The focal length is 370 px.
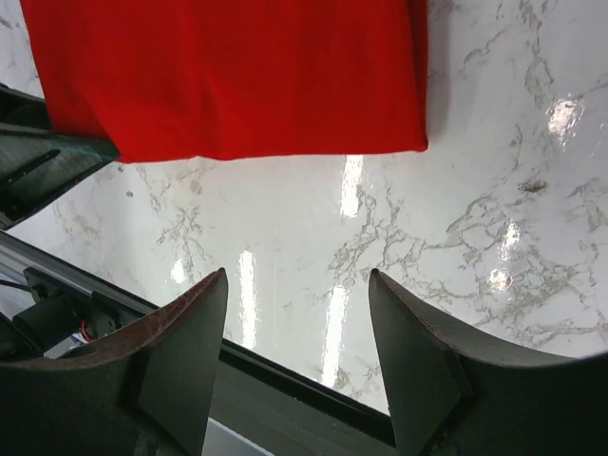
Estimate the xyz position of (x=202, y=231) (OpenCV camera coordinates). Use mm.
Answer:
(-90, 2, 338)

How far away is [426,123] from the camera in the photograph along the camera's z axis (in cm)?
20.0

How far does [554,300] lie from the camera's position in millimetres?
216

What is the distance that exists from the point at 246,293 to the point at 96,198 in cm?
20.0

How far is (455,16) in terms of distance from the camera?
182 mm

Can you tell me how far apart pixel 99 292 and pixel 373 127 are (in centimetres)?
44.1

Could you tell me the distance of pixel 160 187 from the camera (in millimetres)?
340

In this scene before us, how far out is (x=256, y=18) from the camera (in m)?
0.197

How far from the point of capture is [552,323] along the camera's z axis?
0.222 m

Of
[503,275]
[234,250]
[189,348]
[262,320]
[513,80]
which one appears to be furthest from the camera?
[262,320]

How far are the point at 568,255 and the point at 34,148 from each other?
32.5cm

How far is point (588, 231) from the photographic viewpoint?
0.193 m

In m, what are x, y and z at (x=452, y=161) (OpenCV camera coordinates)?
(0.086, -0.038, 0.211)

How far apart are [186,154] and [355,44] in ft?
0.435

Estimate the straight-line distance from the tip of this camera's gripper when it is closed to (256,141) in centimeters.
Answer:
11.1

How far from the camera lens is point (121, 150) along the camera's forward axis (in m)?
0.257

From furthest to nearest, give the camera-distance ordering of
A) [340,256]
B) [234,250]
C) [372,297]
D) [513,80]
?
[234,250]
[340,256]
[513,80]
[372,297]

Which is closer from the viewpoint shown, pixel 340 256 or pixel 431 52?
pixel 431 52

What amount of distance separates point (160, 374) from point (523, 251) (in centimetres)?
20.8

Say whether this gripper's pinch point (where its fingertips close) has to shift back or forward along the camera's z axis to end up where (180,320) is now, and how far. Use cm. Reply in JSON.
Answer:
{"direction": "back", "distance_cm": 5.4}

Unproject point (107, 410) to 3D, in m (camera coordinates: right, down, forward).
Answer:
(-0.031, 0.029, 0.059)

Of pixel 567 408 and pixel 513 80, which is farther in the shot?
pixel 513 80

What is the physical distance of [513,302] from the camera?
0.749ft

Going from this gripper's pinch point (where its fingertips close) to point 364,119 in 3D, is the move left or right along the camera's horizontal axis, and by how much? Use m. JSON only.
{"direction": "right", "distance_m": 0.035}

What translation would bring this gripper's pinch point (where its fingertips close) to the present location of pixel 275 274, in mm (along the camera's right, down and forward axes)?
(-20, 18, 167)

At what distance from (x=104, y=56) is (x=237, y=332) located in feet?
0.877
